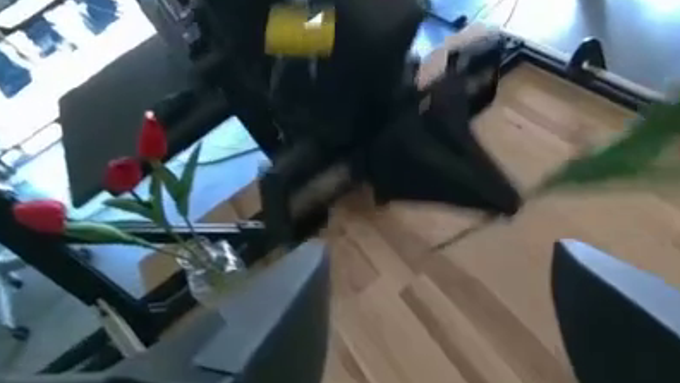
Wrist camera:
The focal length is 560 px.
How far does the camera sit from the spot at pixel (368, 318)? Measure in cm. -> 70.6
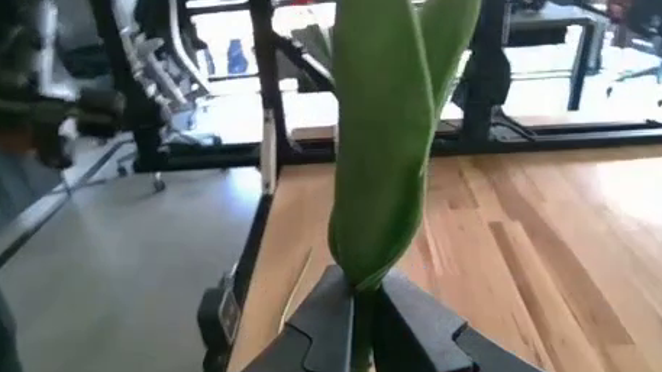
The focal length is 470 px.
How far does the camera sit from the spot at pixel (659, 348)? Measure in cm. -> 44.7
